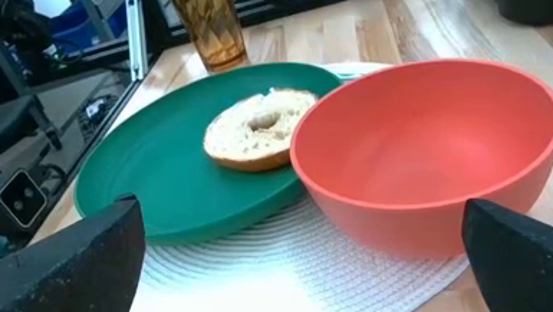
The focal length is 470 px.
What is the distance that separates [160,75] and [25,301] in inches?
26.19

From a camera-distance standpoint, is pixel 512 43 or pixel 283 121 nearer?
pixel 283 121

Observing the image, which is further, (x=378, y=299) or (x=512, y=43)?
(x=512, y=43)

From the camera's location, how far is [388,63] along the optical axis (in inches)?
19.76

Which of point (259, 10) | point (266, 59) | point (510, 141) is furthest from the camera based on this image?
point (259, 10)

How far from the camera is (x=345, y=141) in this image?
0.329m

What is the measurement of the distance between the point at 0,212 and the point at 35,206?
3.5cm

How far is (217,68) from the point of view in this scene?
64.3cm

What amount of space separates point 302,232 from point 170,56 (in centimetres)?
51.6

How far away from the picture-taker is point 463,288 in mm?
257

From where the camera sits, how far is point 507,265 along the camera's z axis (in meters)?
0.091

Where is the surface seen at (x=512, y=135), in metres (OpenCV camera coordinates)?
(0.145, -0.013, 0.291)

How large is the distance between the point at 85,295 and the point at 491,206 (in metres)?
0.082

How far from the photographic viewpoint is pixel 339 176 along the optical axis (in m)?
0.316

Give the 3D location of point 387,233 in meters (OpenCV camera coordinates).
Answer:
(0.055, 0.039, 0.237)

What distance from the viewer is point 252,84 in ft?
1.624

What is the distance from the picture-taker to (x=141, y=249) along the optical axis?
0.102m

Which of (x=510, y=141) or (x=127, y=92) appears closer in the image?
(x=510, y=141)

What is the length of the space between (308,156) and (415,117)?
9.6 cm

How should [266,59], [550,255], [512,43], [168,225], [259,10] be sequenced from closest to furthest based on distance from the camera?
[550,255] → [168,225] → [512,43] → [266,59] → [259,10]

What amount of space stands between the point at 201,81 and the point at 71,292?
453 millimetres

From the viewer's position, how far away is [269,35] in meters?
0.693

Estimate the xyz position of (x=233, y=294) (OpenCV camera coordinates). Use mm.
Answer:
(-28, 88, 299)
